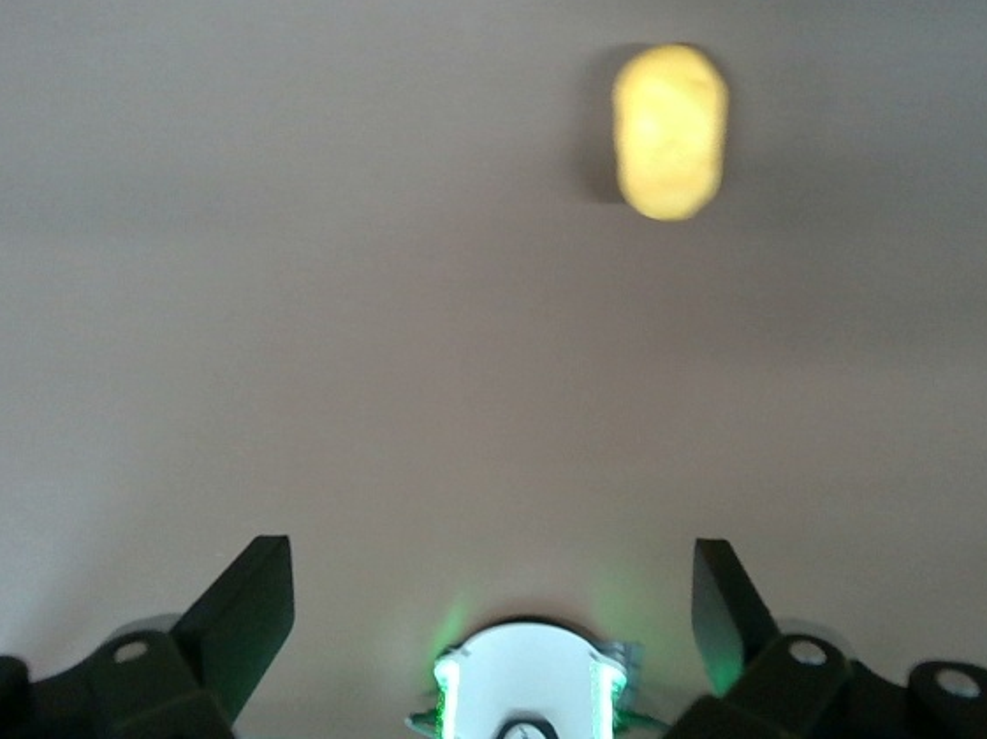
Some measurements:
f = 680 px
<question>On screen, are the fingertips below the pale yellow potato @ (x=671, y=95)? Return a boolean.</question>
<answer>true</answer>
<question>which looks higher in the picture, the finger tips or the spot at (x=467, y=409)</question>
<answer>the spot at (x=467, y=409)</answer>
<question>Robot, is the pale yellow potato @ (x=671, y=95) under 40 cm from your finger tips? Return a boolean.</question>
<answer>true</answer>
